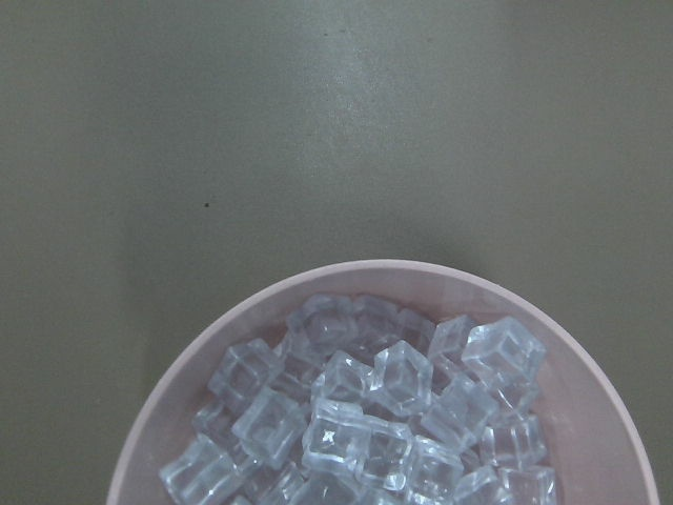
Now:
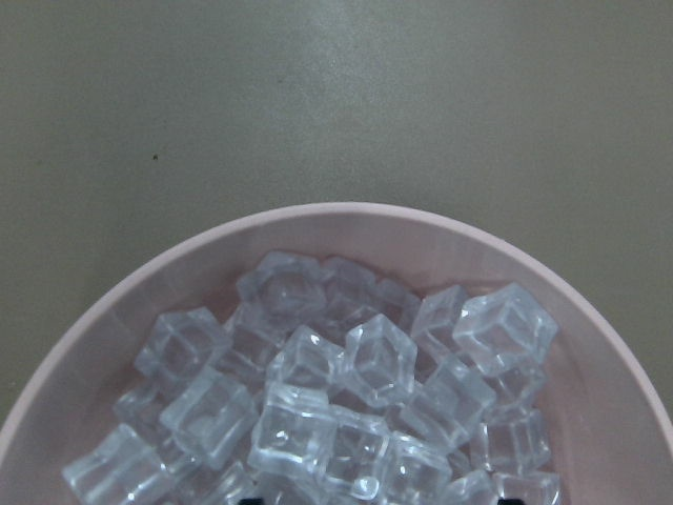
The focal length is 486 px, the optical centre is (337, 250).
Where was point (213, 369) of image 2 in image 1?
[270, 388]
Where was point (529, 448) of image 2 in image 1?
[528, 447]
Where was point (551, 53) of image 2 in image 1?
[546, 97]
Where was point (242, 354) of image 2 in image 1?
[290, 374]
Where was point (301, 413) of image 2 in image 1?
[342, 423]
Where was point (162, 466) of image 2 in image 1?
[234, 467]
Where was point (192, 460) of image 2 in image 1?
[255, 461]
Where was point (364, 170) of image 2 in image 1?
[383, 209]
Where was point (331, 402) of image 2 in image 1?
[365, 413]
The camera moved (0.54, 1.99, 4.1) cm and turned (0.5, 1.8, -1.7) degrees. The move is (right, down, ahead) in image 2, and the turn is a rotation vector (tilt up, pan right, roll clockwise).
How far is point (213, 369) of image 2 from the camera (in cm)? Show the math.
Same point in image 1: (270, 388)
Lens distortion: small
With the camera's turn undone = (270, 388) rotated by (-0.5, -1.8, 1.7) degrees = (250, 391)
Parallax in x = 250 − 213 = 37 px
Pixels from centre = 250 − 337 = -87 px
Depth = (focal length × move right − pixels from centre × move ahead) / parallax = (486 × 0.54 − (-87) × 4.1) / 37 = (262.44 − (-356.7)) / 37 = 619.14 / 37 = 16.7 cm
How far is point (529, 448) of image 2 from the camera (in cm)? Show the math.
Same point in image 1: (528, 447)
Lens distortion: small
With the camera's turn undone = (528, 447) rotated by (-0.5, -1.8, 1.7) degrees = (505, 455)
Parallax in x = 505 − 529 = -24 px
Pixels from centre = 505 − 337 = 168 px
Depth = (focal length × move right − pixels from centre × move ahead) / parallax = (486 × 0.54 − 168 × 4.1) / (-24) = (262.44 − 688.8) / (-24) = -426.36 / (-24) = 17.8 cm
